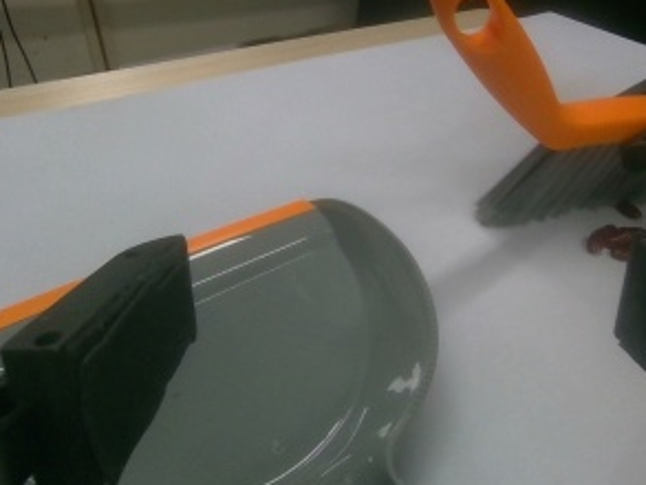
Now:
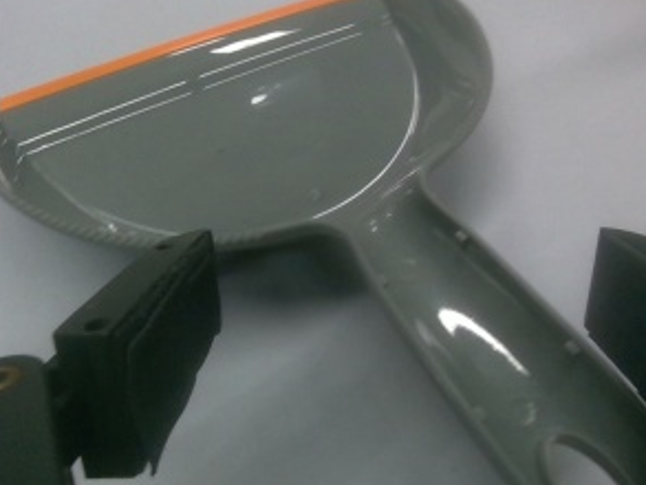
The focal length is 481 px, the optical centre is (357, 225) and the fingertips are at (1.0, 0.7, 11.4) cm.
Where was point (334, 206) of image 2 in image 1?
[292, 466]
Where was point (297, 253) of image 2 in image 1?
out of view
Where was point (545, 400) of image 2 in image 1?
out of view
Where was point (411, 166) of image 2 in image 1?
[371, 424]
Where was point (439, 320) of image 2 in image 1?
out of view
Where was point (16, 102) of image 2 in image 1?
out of view
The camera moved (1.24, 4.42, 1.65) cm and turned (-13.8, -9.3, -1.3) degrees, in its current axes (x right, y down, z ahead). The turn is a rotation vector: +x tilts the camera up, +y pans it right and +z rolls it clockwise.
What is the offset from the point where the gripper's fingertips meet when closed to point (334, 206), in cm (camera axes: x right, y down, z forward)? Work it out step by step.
Same point in image 1: (292, 466)
Lens distortion: small
With the camera's turn undone = (292, 466) rotated by (13.8, 9.3, 1.3) degrees = (369, 332)
Parallax in y = 332 - 206 = 126 px
Pixels from centre = 332 - 225 = 107 px
Depth = (focal length * move down - pixels from centre * move ahead) / parallax = (481 * 4.42 - 107 * 1.65) / 126 = (2126.02 - 176.55) / 126 = 1949.47 / 126 = 15.5 cm
Right of the camera = (x - centre x) * depth / focal length = (334 - 357) * 15.5 / 481 = -0.7 cm
Down from the camera = (y - centre y) * depth / focal length = (206 - 225) * 15.5 / 481 = -0.6 cm
Offset = (right, down, depth) - fingertips = (-0.7, -0.6, 15.5) - (1.0, 0.7, 11.4) = (-1.7, -1.3, 4.1) cm
Between the fingers? no
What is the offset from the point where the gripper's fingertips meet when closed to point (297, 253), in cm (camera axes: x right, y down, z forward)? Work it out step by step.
Same point in image 1: out of view, so can't triangulate
Estimated depth ~ 15.3 cm
Right of the camera = (x - centre x) * depth / focal length = (297 - 357) * 15.3 / 481 = -1.9 cm
Down from the camera = (y - centre y) * depth / focal length = (253 - 225) * 15.3 / 481 = 0.9 cm
Offset = (right, down, depth) - fingertips = (-1.9, 0.9, 15.3) - (1.0, 0.7, 11.4) = (-2.9, 0.2, 3.9) cm
Between the fingers? no
